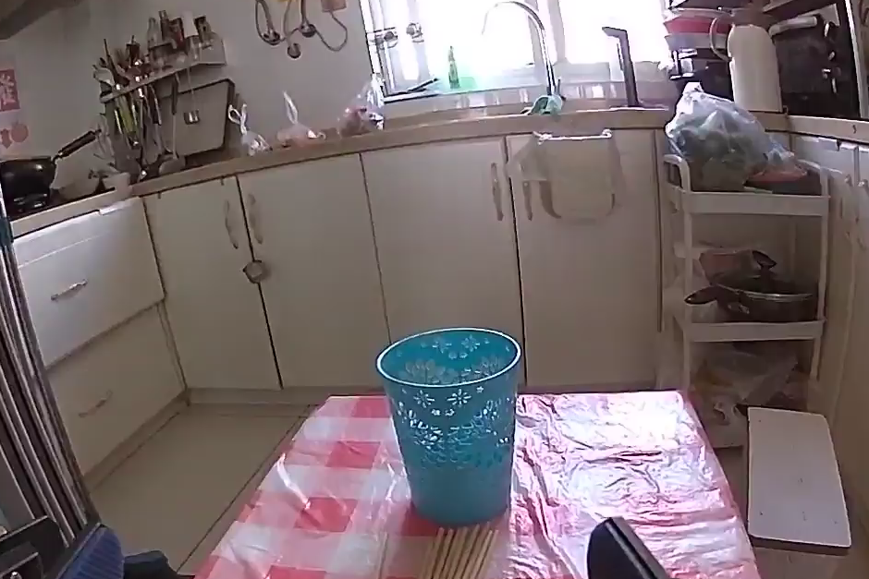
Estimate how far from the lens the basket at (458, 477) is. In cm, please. 49.5 cm
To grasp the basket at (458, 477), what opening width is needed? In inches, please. 4.2 in
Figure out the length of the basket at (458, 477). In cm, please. 19.3 cm
